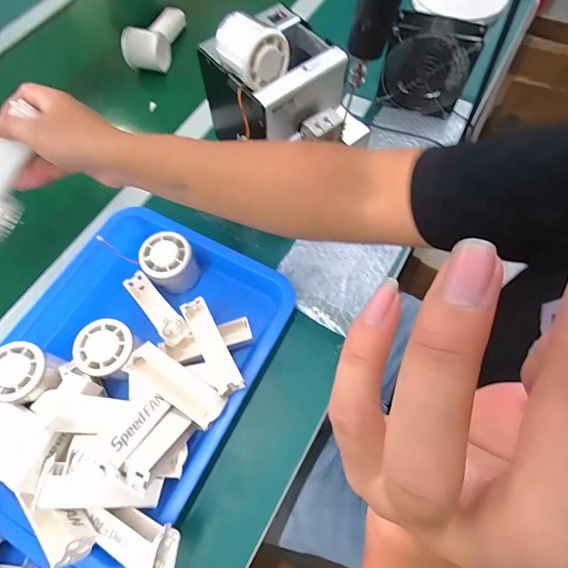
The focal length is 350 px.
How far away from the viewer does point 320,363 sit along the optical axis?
416 millimetres

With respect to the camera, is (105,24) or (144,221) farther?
(105,24)

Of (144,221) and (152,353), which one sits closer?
(152,353)

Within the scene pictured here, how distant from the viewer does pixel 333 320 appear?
0.43 meters

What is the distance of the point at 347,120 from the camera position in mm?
443

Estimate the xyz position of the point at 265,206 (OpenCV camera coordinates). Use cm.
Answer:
(-1.6, -6.9, 31.4)

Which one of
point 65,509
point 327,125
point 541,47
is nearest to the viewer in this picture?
point 65,509

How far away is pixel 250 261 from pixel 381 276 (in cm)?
16.3

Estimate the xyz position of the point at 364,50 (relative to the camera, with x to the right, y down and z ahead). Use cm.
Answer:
(7.0, -20.2, 30.7)

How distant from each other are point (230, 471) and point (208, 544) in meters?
0.07

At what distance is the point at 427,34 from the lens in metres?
0.46

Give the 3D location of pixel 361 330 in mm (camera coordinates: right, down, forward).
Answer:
(23, 14, 106)

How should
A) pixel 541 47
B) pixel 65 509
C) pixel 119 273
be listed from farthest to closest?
pixel 541 47 → pixel 119 273 → pixel 65 509

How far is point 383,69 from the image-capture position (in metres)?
0.51

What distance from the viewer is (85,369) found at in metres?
0.35

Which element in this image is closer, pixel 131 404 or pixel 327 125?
pixel 131 404

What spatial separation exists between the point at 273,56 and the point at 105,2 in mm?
1293

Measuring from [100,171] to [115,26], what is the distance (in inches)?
53.62

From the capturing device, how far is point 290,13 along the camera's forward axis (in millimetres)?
420

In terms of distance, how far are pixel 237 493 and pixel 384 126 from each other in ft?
1.72

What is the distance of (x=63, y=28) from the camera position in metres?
1.25

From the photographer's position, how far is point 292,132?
17.29 inches

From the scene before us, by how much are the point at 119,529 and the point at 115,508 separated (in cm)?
2.1
